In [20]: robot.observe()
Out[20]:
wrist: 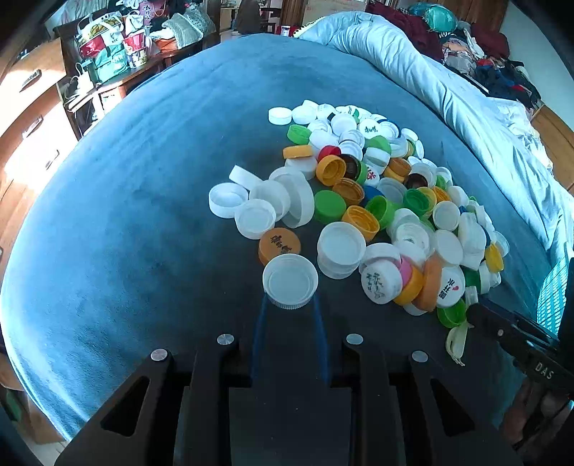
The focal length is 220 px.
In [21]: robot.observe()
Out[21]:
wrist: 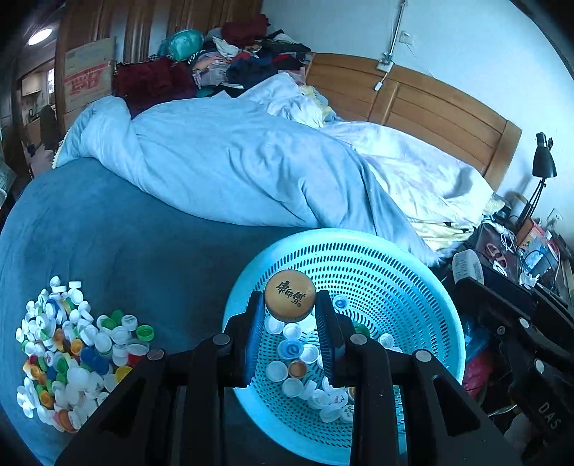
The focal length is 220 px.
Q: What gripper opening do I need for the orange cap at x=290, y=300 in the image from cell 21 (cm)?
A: 2.8 cm
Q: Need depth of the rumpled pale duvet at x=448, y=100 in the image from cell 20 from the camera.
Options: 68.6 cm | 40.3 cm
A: 40.3 cm
